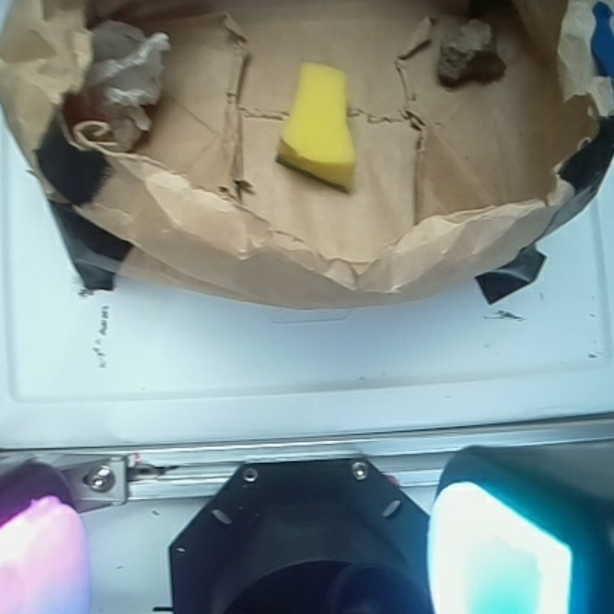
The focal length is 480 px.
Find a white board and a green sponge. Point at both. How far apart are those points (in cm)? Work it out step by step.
White board: at (309, 360), depth ~ 27.7 cm
Green sponge: at (319, 124), depth ~ 25.6 cm
Difference across the image ~ 12.8 cm
Depth difference = 27.7 - 25.6 = 2.1 cm
Total distance = sqrt(difference across the image**2 + depth difference**2) = sqrt(12.8**2 + 2.1**2) = 13.0 cm
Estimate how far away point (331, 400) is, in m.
0.275
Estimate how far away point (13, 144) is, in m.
0.293
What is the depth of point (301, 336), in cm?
27.8
